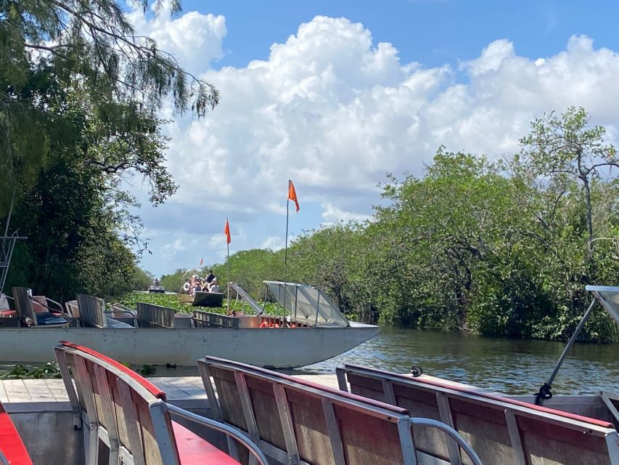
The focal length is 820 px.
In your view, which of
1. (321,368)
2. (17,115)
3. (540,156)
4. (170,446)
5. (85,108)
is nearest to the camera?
(170,446)

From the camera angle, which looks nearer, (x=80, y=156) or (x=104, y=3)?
(x=104, y=3)

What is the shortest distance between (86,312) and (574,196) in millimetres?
23874

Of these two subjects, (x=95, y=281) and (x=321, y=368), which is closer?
(x=321, y=368)

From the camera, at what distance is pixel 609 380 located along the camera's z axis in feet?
67.4

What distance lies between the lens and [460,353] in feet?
87.4

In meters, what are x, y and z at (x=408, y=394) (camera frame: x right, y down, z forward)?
(0.71, 1.16, 5.87)

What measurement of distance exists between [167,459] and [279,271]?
7206cm

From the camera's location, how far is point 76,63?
15.9m

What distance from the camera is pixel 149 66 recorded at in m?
15.8

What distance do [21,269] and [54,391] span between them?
1773 cm

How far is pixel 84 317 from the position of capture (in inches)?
714

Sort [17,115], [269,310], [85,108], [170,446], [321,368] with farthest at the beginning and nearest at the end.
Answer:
1. [269,310]
2. [85,108]
3. [321,368]
4. [17,115]
5. [170,446]

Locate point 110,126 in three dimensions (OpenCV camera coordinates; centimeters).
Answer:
(-389, -207, 1596)

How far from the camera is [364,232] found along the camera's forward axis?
1923 inches

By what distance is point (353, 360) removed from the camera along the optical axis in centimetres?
2295

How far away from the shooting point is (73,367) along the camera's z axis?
632 centimetres

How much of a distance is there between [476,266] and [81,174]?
1784cm

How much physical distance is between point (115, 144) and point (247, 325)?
1406cm

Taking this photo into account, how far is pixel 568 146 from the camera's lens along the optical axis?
3134cm

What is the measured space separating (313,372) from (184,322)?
320 cm

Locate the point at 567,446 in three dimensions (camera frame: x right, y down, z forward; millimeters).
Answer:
(1304, 1082, 4129)

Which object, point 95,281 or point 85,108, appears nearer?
point 85,108
